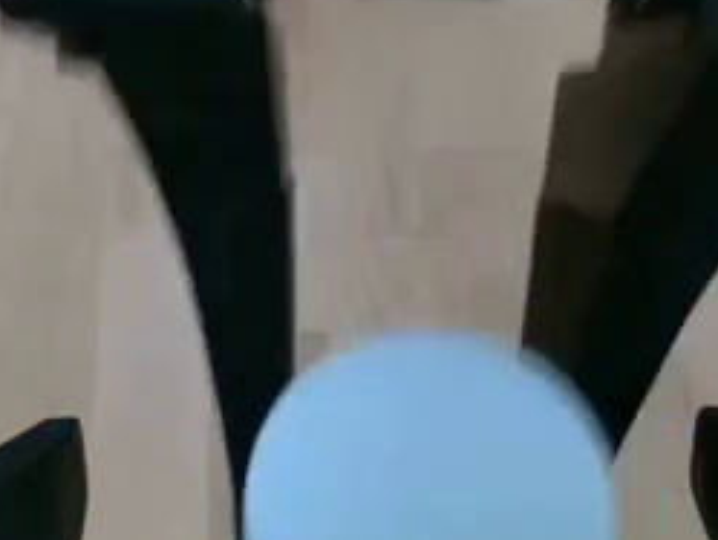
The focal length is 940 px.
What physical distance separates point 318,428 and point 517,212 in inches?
13.45

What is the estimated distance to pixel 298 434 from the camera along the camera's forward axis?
0.09 m

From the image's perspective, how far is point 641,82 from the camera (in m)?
0.11

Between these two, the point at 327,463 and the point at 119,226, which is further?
the point at 119,226

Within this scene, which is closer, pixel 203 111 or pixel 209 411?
pixel 203 111

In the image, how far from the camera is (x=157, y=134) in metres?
0.10

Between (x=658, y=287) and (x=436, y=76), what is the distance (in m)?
0.36

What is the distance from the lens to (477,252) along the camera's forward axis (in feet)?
1.34

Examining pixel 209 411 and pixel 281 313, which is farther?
pixel 209 411

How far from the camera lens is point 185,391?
367mm

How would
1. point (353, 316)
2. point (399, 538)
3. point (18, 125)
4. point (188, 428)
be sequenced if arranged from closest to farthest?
point (399, 538) → point (188, 428) → point (353, 316) → point (18, 125)

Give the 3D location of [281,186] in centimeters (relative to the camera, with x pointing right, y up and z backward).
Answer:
(-0.9, 1.0, -10.7)

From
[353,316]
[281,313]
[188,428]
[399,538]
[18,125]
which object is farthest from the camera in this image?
[18,125]

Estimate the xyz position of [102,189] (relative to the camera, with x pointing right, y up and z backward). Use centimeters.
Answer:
(-11.6, 3.6, -41.5)

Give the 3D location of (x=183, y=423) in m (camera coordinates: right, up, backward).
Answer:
(-0.069, -0.060, -0.360)

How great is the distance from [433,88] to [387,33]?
4.2 centimetres

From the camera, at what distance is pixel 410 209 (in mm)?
418

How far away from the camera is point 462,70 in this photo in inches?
18.20

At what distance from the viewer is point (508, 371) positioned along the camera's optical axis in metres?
0.09

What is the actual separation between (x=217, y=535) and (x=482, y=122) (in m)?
0.23

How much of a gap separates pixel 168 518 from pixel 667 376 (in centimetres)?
20.4

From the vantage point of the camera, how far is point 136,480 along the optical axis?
347 mm

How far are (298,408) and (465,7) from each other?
1.401 ft
